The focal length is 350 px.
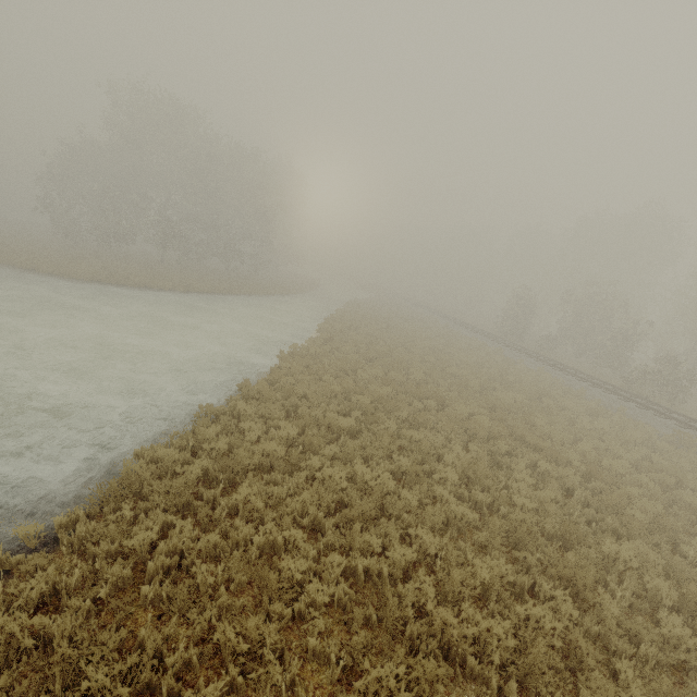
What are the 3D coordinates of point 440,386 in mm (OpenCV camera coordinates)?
(4328, 1767, 16391)

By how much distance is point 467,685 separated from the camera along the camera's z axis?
440 centimetres

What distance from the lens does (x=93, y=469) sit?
7031 millimetres

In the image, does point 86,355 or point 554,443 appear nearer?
point 554,443

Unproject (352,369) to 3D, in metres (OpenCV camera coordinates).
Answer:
(0.17, 0.95, 15.66)

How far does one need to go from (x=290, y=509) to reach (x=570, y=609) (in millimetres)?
4740

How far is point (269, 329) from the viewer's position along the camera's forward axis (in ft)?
72.4

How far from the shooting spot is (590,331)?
3044 cm

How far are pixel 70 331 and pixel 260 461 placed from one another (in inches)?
491

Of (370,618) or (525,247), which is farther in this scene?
(525,247)

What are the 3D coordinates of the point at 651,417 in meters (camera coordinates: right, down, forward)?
(14.80, 3.37, 17.00)

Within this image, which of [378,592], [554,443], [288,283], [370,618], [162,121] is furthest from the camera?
[288,283]

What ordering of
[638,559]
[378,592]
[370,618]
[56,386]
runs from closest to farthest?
[370,618], [378,592], [638,559], [56,386]

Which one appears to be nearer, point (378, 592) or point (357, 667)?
point (357, 667)

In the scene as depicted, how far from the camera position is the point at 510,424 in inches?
513

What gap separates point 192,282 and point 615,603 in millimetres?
30974

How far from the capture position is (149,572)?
4.89m

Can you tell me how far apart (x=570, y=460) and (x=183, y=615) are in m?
11.4

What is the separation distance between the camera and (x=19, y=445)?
7457 millimetres

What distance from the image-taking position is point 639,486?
34.2ft
